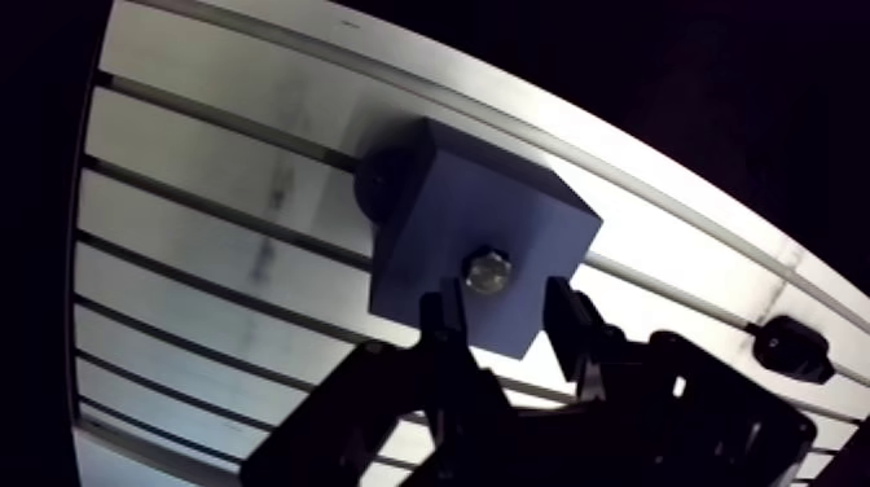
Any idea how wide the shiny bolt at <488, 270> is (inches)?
0.8
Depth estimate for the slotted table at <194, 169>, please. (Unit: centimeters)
24.6
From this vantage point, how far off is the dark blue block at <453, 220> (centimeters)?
19.0
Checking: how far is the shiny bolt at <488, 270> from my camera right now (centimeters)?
19.4
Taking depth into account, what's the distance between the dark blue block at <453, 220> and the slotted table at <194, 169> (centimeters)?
14.8
